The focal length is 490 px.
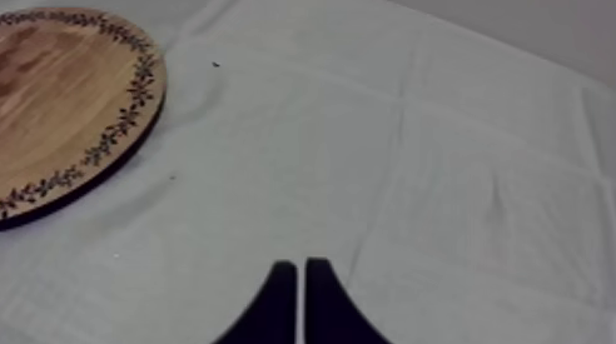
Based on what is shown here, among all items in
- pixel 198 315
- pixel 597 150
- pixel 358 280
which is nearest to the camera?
pixel 198 315

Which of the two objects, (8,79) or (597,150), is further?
(597,150)

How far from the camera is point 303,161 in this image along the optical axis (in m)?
0.364

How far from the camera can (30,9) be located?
434 millimetres

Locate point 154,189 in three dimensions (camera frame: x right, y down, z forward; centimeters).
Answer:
(-10.4, 1.2, 31.8)

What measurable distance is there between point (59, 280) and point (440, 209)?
0.885 ft

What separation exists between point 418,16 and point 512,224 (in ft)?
1.032

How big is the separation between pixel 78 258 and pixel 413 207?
0.236 m

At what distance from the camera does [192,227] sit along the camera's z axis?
305 millimetres

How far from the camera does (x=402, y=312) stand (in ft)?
0.966

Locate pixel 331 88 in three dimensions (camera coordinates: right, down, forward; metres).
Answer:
(0.021, -0.076, 0.435)

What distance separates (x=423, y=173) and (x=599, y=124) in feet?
0.928

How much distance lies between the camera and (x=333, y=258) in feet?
1.028

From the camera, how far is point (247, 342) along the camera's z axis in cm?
7.7

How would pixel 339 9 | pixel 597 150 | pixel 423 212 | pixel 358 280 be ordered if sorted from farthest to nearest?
pixel 339 9
pixel 597 150
pixel 423 212
pixel 358 280

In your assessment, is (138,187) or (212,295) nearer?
(212,295)

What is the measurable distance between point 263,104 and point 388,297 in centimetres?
19.1

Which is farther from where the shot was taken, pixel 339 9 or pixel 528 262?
pixel 339 9

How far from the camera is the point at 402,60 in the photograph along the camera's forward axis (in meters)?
0.493

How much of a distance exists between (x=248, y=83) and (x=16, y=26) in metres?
0.248

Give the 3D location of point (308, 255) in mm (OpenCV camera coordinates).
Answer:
(0, 53, 307)

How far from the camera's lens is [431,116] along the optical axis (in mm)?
435

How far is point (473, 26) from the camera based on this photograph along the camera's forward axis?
0.578 m
